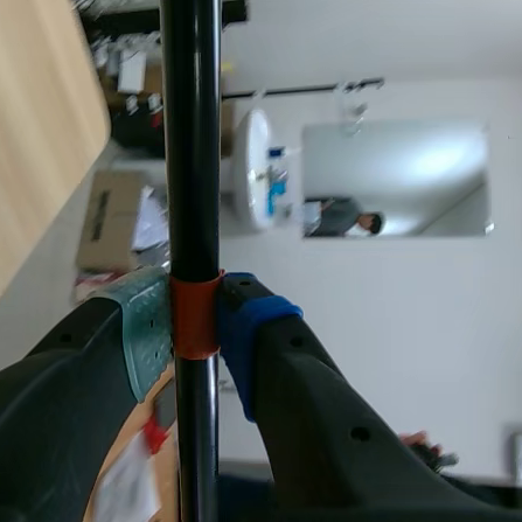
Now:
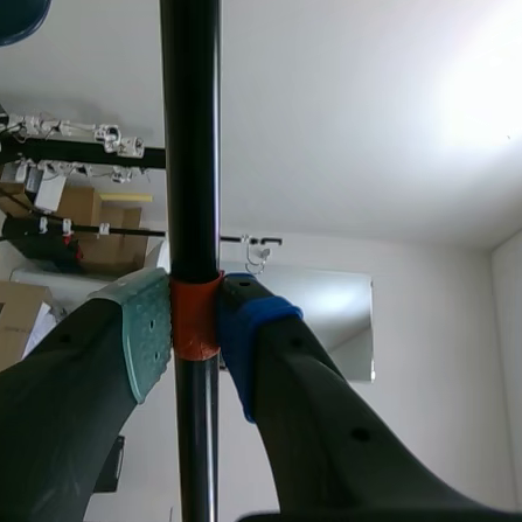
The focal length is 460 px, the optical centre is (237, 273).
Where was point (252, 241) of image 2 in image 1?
[349, 87]
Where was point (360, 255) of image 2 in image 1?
[470, 96]
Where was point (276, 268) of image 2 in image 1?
[376, 124]
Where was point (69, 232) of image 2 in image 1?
[159, 108]
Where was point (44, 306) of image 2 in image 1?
[146, 189]
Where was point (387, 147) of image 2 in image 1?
out of view
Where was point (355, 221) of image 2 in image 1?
[464, 55]
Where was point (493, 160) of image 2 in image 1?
out of view
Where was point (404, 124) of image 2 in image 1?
out of view
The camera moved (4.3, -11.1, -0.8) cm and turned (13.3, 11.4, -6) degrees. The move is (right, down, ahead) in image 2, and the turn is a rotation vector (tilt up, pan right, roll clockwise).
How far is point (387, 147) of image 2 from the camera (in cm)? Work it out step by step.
Match in image 1: out of view, so can't triangulate
Estimated depth ≈ 182.0 cm
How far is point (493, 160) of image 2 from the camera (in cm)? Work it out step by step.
Match in image 1: out of view, so can't triangulate
Estimated depth ≈ 182.9 cm
